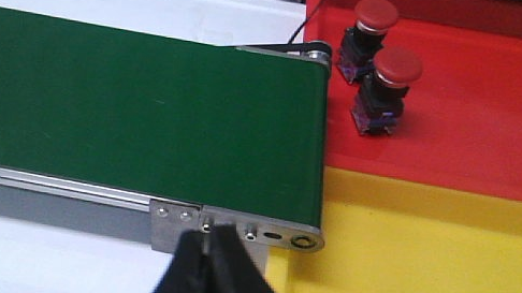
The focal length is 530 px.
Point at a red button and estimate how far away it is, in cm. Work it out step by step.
Pixel: (375, 12)
Opposite edges: (356, 14), (397, 14)
Apparent size = 397 − 356 = 41 px
True size ≈ 3.5 cm
Distance from the camera = focal length × true size ÷ apparent size = 530 × 3.5 ÷ 41 = 45.2 cm
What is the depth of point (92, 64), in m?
0.408
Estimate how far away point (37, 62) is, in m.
0.405
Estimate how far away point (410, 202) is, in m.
0.415
